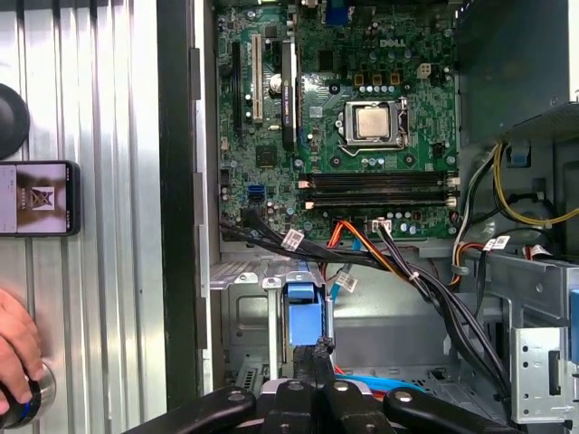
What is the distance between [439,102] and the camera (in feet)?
1.20

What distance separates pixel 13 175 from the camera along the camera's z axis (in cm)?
37.4

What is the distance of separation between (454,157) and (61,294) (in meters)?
0.44

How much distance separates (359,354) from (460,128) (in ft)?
0.86

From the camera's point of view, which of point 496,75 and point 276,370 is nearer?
point 276,370

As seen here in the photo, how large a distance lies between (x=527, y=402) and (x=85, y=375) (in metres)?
0.41

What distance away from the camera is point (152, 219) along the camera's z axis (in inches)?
15.19

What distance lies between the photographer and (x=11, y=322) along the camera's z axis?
1.178 ft

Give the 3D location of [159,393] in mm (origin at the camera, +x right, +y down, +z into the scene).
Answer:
(-142, 189, 389)

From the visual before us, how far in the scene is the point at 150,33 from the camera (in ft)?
1.26

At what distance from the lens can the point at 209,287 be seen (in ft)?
0.72

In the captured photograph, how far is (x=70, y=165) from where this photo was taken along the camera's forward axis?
1.220 ft

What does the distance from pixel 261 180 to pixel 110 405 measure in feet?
0.98

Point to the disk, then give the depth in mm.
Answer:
[303, 318], 229 mm

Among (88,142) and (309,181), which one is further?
(88,142)

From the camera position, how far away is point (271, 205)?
1.170ft

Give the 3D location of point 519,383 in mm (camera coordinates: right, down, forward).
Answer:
(145, 103, 223)

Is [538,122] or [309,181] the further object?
[309,181]
